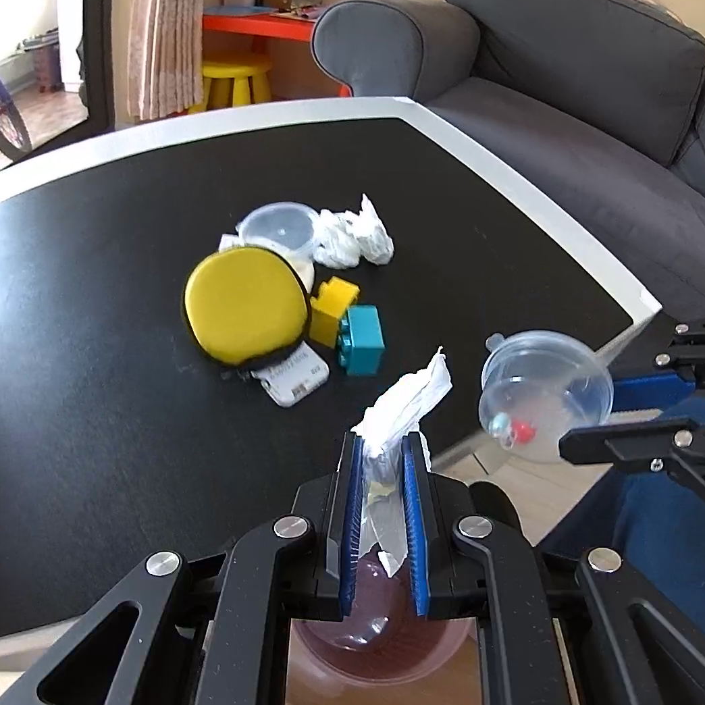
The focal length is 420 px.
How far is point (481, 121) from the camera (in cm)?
66.3
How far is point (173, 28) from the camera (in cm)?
87.7
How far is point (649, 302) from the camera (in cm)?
40.3
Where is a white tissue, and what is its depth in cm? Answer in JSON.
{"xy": [398, 410], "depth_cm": 11.5}
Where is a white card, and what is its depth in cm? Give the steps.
Position in the image: (304, 371)
Opposite edges: (266, 392), (319, 355)
Apparent size = sqrt((319 - 266)^2 + (392 - 355)^2) = 65 px
Real size ≈ 4.0 cm
Distance from the camera = focal length * real size / apparent size = 420 * 4.0 / 65 = 25.8 cm
